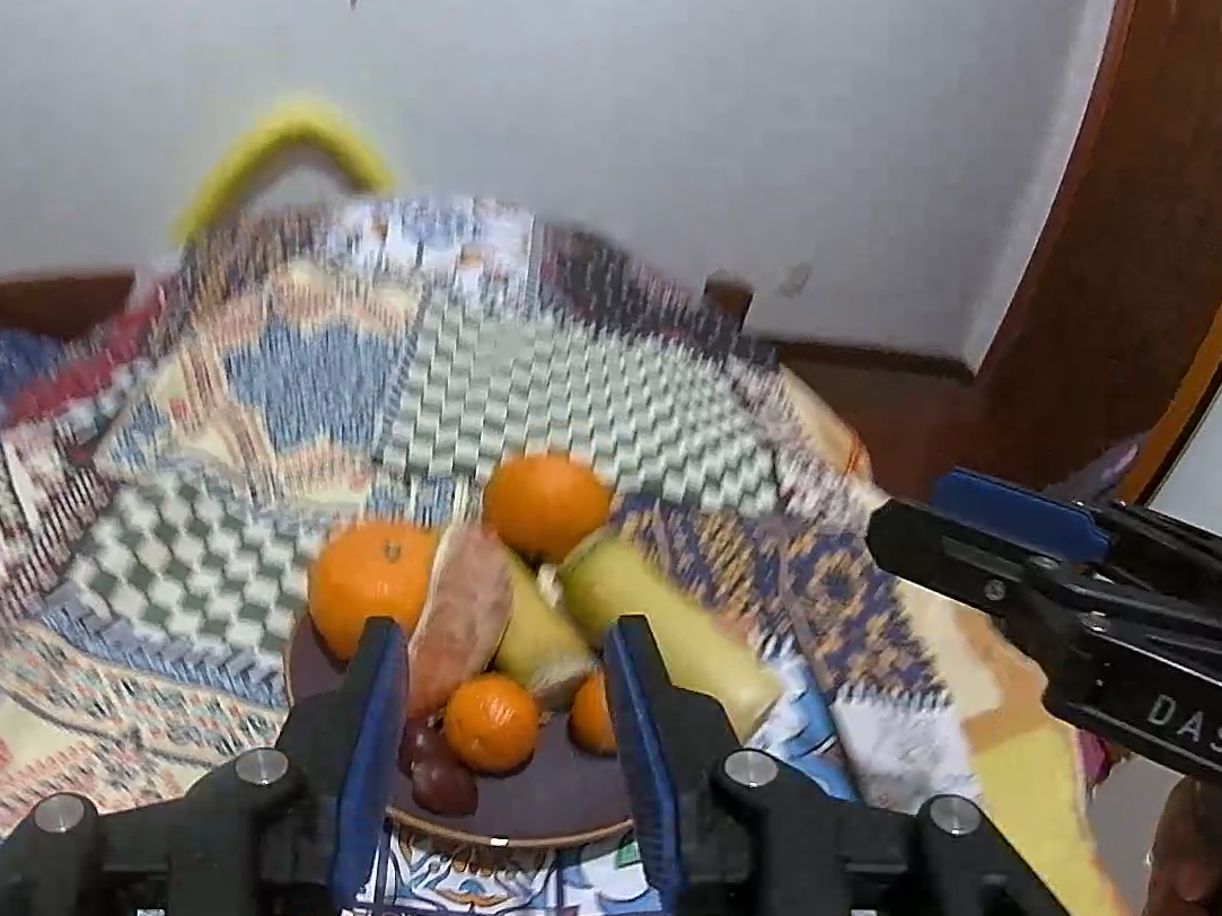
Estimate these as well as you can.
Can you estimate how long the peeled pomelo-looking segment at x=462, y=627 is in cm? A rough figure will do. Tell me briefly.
Looks like 7 centimeters.

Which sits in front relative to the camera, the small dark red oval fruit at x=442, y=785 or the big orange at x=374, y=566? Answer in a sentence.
It looks like the small dark red oval fruit is nearer.

